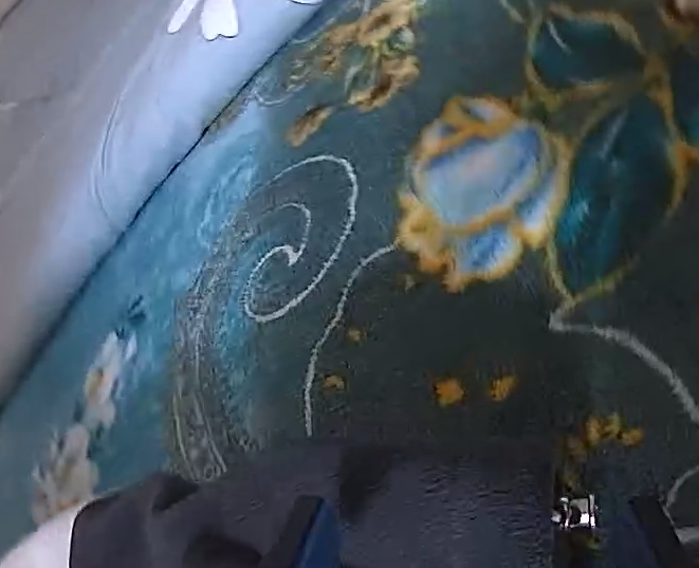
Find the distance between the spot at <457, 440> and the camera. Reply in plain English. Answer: The range from the camera to the spot at <457, 440> is 17.2 centimetres.
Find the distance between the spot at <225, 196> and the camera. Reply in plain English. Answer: The range from the camera to the spot at <225, 196> is 37.4 centimetres.
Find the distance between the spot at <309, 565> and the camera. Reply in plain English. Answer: The range from the camera to the spot at <309, 565> is 9.8 centimetres.
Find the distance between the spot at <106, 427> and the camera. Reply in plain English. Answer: The range from the camera to the spot at <106, 427> is 39.6 centimetres.
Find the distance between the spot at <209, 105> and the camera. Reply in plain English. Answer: The range from the camera to the spot at <209, 105> is 43.1 centimetres.
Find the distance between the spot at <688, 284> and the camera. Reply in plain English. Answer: The range from the camera to the spot at <688, 284> is 13.6 centimetres.
